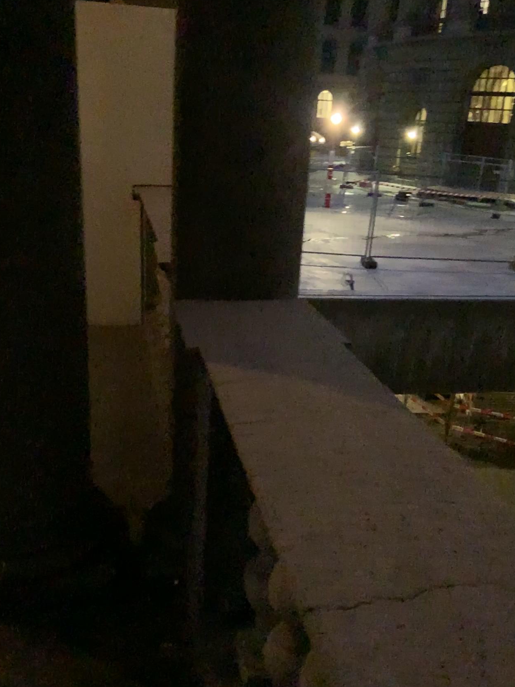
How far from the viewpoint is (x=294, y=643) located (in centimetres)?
117

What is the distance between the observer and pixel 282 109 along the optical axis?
1.79 metres

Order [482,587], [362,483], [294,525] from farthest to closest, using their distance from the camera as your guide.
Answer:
[362,483]
[294,525]
[482,587]

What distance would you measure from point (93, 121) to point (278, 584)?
3.82 metres

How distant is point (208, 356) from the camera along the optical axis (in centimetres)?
139

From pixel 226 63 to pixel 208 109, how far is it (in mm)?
127

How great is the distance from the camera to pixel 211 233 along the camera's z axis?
1.88m

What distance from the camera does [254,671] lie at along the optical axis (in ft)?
4.62

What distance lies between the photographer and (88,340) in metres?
4.34

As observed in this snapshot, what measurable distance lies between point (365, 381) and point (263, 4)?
1.04 meters

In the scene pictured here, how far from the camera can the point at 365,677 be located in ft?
2.00

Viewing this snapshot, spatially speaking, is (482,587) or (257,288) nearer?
(482,587)

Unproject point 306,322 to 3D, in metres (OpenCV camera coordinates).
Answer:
(0.13, -0.05, 1.69)

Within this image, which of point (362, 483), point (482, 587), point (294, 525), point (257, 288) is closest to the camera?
point (482, 587)

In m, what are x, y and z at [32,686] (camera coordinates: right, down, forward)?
(-0.61, 0.93, 1.76)

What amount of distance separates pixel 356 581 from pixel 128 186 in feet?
13.3

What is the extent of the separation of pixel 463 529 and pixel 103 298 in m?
4.06

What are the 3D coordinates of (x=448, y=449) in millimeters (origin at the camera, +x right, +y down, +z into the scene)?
(323, 178, 1104)

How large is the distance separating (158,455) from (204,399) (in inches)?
45.8

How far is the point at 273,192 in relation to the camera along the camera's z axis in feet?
6.13

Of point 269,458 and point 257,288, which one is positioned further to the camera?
point 257,288

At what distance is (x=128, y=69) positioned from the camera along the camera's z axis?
4.24 meters

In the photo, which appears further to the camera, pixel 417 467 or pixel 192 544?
pixel 192 544
